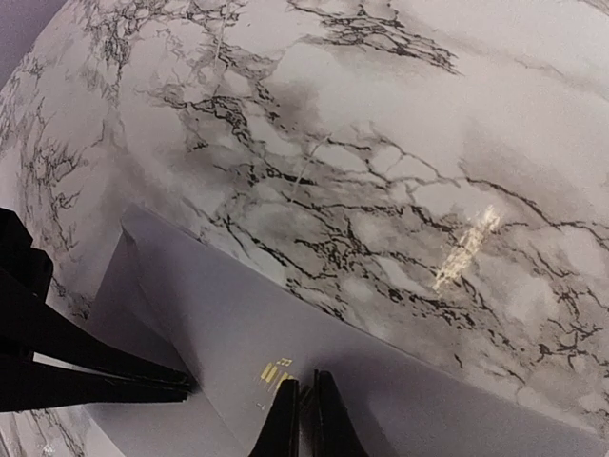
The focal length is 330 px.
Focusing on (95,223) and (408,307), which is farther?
(95,223)

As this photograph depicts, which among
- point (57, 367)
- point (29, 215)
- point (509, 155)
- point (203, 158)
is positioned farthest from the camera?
point (29, 215)

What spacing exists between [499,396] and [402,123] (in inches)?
3.93

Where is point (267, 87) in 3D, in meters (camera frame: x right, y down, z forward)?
(-0.013, -0.062, 0.138)

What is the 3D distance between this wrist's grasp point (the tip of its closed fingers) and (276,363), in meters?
0.015

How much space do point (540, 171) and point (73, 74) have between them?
32.9cm

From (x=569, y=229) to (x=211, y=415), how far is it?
5.63 inches

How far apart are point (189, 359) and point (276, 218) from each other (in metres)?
0.064

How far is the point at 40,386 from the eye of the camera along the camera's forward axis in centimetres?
6.7

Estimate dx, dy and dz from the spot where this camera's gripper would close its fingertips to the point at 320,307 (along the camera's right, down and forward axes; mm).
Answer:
(7, -25, 12)

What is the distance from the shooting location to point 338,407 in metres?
0.072

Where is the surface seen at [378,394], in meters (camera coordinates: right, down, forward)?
(0.025, 0.053, 0.091)

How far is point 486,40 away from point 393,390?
0.142 metres

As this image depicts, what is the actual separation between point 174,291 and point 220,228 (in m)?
0.032

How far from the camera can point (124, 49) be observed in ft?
0.645

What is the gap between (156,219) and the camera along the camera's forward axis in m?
0.139

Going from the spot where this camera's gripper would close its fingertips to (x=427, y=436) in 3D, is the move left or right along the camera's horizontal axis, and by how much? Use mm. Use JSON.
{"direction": "right", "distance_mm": 40}

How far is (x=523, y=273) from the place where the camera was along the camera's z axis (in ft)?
0.284

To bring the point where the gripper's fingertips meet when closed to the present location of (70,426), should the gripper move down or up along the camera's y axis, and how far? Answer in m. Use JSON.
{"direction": "down", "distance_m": 0.060}

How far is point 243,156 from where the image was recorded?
131mm

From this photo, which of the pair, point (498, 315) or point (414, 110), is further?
point (414, 110)

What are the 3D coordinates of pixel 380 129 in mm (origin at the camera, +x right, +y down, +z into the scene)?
(31, -36, 115)

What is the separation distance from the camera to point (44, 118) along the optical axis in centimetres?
22.0

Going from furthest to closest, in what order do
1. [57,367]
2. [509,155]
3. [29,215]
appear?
[29,215] > [509,155] > [57,367]

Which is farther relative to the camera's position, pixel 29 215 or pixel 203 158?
pixel 29 215

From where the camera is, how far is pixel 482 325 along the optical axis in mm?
87

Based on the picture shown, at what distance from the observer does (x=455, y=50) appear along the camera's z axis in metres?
0.113
